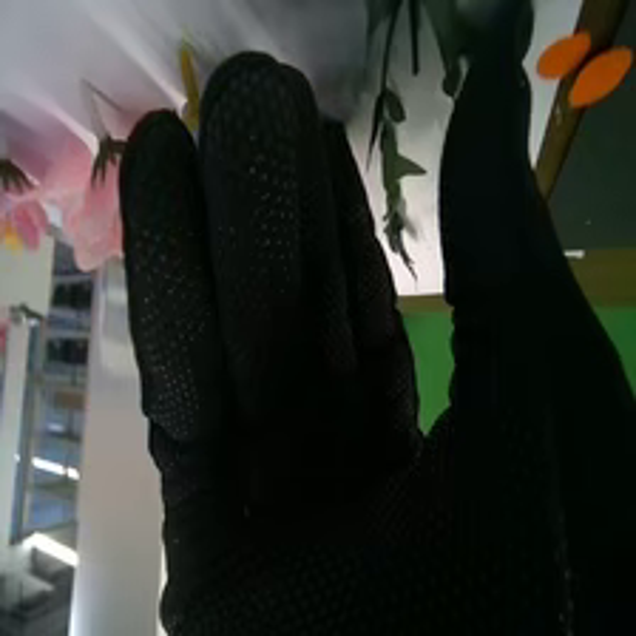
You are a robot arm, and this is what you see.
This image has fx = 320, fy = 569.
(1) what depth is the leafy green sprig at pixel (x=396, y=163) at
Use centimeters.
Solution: 14.1
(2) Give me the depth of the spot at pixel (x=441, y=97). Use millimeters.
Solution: 110
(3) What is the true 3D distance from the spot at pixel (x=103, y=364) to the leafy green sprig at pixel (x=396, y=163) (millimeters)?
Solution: 3422
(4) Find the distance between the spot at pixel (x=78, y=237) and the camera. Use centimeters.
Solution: 12.2
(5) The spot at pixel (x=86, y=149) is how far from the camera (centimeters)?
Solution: 15.0
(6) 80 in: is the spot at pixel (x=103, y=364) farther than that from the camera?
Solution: Yes.
